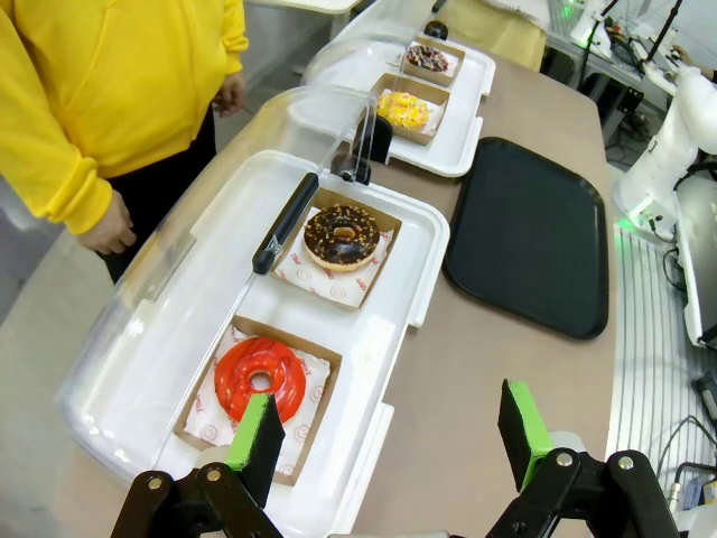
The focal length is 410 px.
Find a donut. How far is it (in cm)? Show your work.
Pixel: (254, 355)
Opposite edges: (214, 378), (305, 380)
Apparent size = sqrt((305 - 214)^2 + (380 - 378)^2) = 91 px
Actual size ≈ 9.1 cm
Depth = focal length * actual size / apparent size = 410 * 9.1 / 91 = 41.0 cm
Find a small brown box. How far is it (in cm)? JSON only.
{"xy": [441, 81], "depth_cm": 74.0}
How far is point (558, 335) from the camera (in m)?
0.50
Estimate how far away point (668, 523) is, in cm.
6.1
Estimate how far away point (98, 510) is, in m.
0.32
